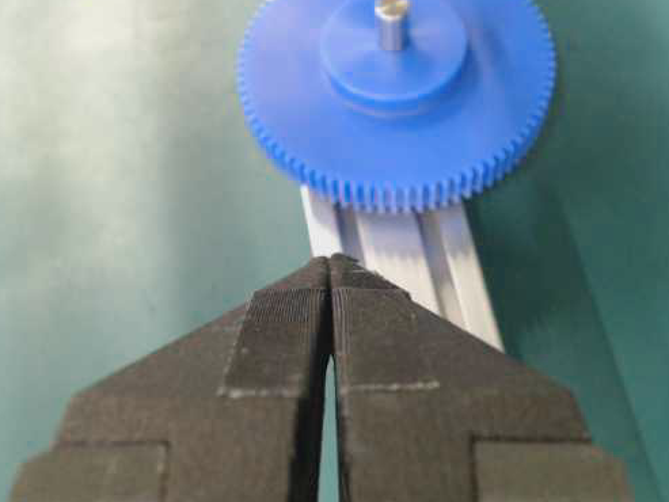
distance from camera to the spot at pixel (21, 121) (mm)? 403
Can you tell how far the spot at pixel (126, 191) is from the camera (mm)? 380
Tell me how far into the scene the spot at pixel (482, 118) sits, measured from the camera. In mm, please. 309
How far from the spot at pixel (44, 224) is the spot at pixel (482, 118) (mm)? 191
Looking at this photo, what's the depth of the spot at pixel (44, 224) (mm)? 376
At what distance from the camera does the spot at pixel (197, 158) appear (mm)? 385
